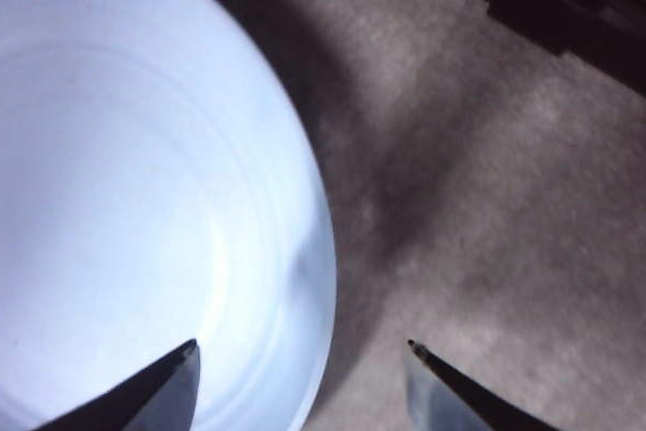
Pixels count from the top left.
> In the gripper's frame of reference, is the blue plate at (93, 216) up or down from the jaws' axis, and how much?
up: 0.022 meters
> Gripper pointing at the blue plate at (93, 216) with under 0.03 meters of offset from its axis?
no
